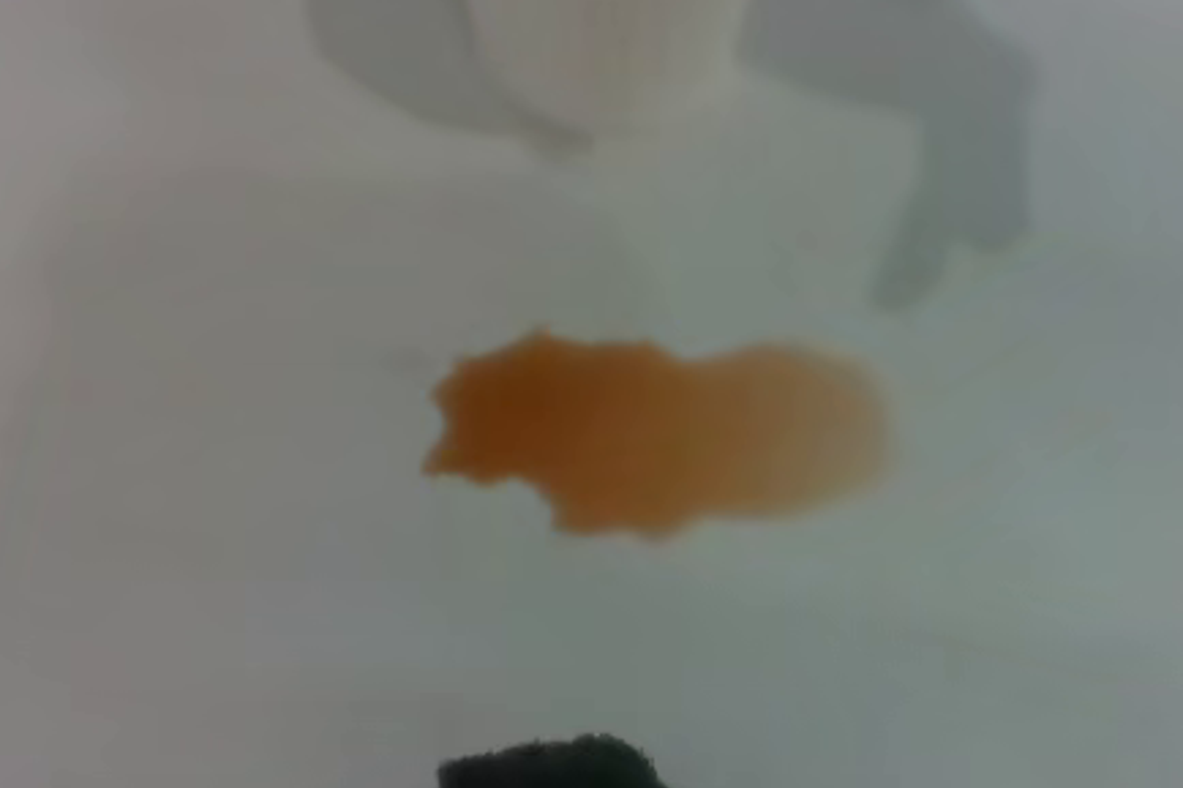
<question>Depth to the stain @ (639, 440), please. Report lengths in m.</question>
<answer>Roughly 0.292 m.</answer>
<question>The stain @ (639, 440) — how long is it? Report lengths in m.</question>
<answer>Roughly 0.079 m.</answer>
